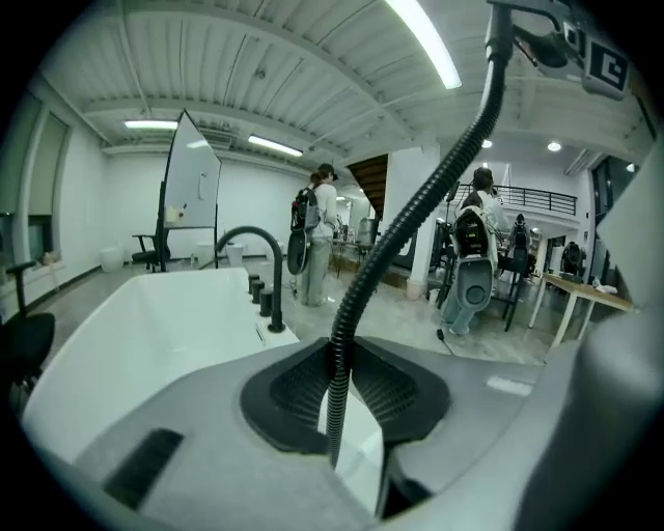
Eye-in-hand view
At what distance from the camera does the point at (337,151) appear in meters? 3.2
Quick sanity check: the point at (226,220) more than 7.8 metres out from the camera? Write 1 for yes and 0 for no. 0
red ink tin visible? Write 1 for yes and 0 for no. 0
